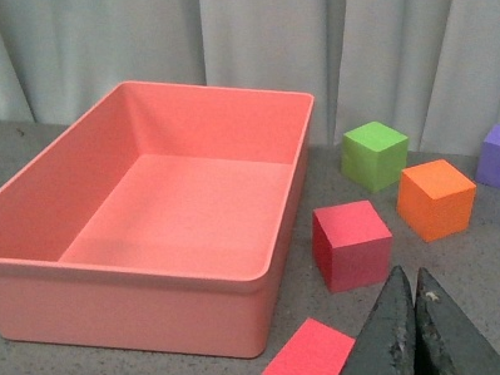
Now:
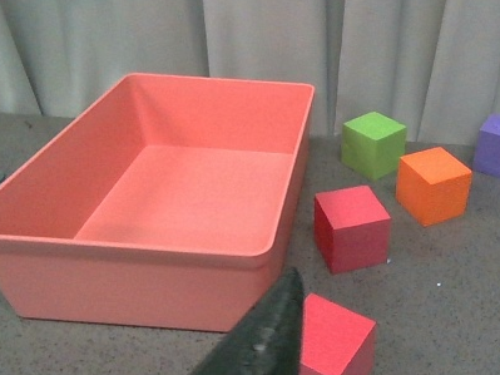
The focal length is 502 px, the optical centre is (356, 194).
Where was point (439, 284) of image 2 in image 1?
hidden
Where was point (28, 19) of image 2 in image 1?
[20, 24]
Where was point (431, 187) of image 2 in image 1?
[434, 202]
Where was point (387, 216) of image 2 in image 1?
[389, 233]
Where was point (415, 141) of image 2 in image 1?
[417, 150]
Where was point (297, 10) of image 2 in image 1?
[297, 17]
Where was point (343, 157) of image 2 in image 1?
[344, 168]
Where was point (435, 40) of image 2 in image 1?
[438, 48]
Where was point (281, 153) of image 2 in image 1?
[279, 165]
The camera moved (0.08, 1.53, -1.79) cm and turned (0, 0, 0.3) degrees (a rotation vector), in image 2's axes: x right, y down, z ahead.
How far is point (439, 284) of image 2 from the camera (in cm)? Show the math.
Match in image 1: hidden, so can't triangulate
Estimated depth ≈ 49.9 cm
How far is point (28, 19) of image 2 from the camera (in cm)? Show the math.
Match in image 1: (20, 24)
Lens distortion: small
Without the rotation = (20, 24) rotated by (0, 0, -0.3) degrees = (19, 26)
Parallax in x = 19 - 28 = -9 px, too small to triangulate
Estimated depth ≈ 69.2 cm
